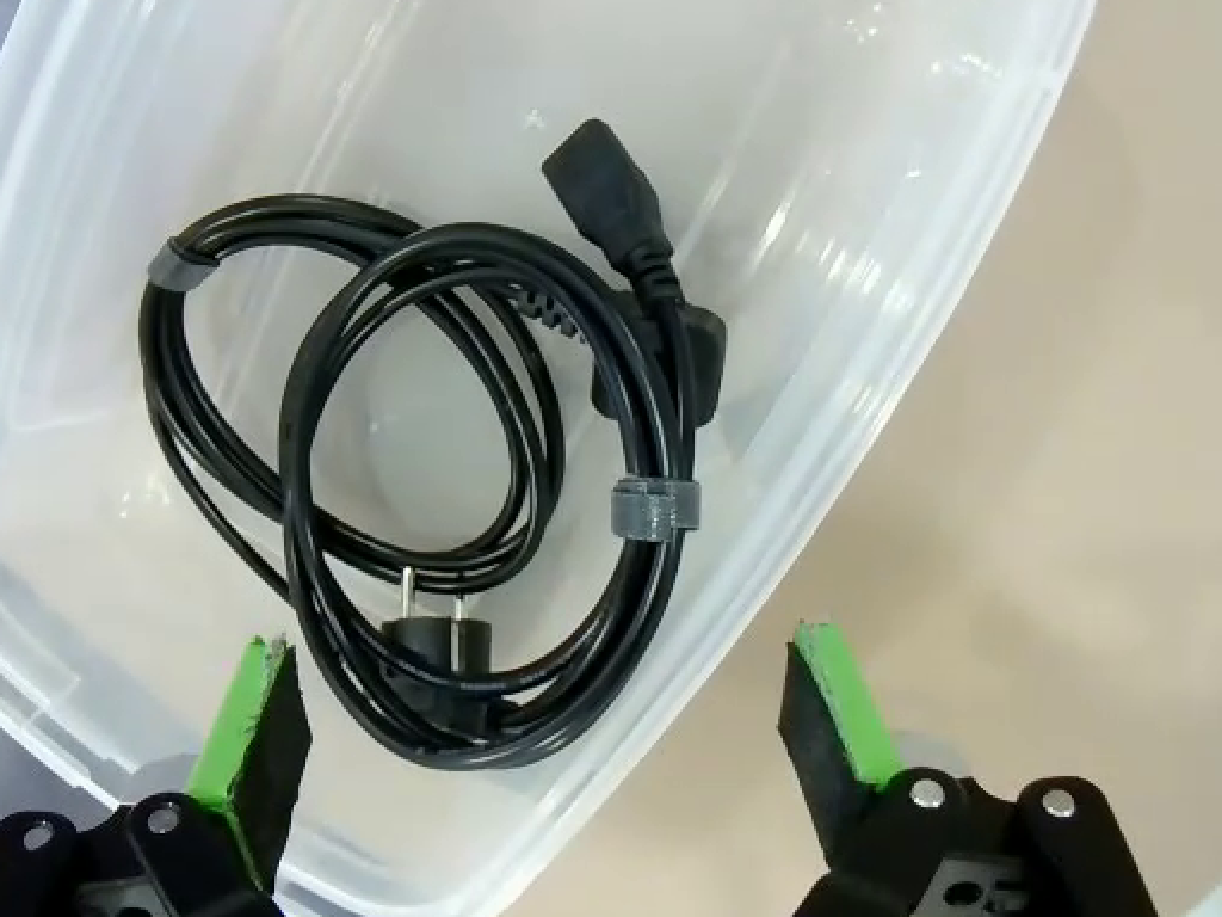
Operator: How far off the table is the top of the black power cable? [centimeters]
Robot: Its top is 10.6 cm up.
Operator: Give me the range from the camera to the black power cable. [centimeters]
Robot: Approximately 24.4 cm.
